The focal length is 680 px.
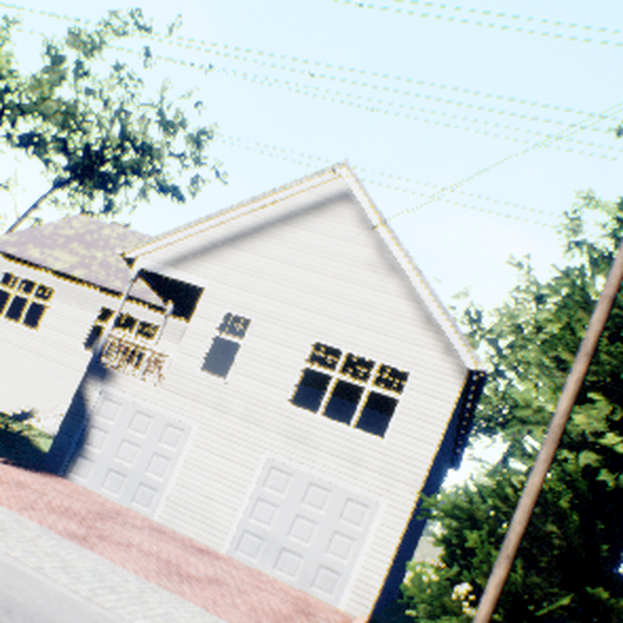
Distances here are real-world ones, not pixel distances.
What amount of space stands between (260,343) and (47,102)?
2318 centimetres

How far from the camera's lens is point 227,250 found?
2030 centimetres

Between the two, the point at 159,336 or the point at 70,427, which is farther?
the point at 159,336

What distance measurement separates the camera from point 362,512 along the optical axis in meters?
16.9

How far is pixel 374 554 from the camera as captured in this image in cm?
1639

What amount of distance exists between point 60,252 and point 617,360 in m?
23.5

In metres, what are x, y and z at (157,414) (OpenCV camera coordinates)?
(-4.43, 3.00, 18.75)

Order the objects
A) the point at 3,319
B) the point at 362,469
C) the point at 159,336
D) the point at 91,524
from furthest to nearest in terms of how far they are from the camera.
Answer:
the point at 3,319
the point at 159,336
the point at 362,469
the point at 91,524

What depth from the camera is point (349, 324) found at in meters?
18.8

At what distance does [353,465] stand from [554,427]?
8.02 metres

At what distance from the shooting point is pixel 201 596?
11.7m

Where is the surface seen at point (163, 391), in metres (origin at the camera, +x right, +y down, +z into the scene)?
(-4.26, 2.35, 18.93)

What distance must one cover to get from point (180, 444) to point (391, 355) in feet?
20.5

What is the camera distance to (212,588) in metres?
12.7

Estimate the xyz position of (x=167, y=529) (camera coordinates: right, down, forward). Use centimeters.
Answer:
(-385, 586, 1716)

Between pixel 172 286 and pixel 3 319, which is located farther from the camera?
pixel 3 319

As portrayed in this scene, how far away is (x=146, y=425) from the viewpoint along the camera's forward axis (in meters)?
18.7

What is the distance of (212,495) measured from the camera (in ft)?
57.7

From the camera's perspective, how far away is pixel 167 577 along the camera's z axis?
12.1 m

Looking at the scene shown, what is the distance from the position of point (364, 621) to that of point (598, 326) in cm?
891

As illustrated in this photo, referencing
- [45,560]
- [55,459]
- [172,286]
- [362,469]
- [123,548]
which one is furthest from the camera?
[172,286]

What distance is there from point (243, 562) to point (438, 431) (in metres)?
6.02

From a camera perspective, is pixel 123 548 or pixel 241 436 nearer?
pixel 123 548
